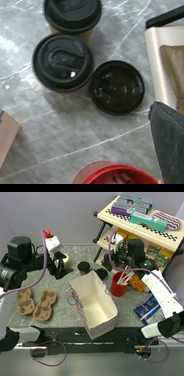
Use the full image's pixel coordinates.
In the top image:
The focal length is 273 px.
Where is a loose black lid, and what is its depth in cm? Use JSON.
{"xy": [116, 86], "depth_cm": 45.3}
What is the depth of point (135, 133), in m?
0.455
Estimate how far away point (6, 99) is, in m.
0.462
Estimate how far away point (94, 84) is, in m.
0.449
